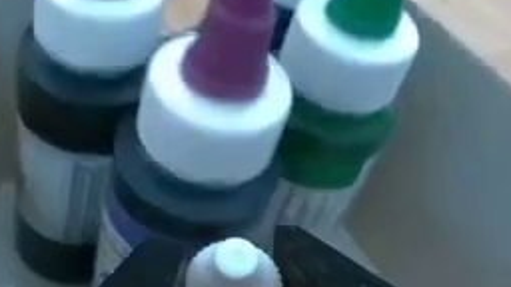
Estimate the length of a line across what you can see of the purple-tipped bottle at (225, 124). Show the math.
Physical span ≈ 2.6 cm
Endpoints: (140, 107), (280, 136)
Span in pixels = √((280 − 140)² + (136 − 107)²) = 143 px
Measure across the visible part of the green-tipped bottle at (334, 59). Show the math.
Physical span ≈ 2.7 cm
Endpoints: (283, 43), (402, 82)
Span in pixels = √((402 − 283)² + (82 − 43)²) = 125 px
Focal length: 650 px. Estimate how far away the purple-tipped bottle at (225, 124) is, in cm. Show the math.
Depth = focal length × physical span / span in pixels = 650 × 2.6 / 143 = 11.8 cm
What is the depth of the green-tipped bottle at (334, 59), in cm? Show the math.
Depth = focal length × physical span / span in pixels = 650 × 2.7 / 125 = 14.0 cm
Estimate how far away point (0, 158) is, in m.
0.20
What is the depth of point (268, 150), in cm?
12.0
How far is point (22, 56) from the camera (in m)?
0.15
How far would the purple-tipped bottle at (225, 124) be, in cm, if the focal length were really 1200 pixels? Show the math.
Depth = focal length × physical span / span in pixels = 1200 × 2.6 / 143 = 21.8 cm
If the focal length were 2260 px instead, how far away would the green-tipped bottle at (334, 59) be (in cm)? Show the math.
Depth = focal length × physical span / span in pixels = 2260 × 2.7 / 125 = 48.8 cm
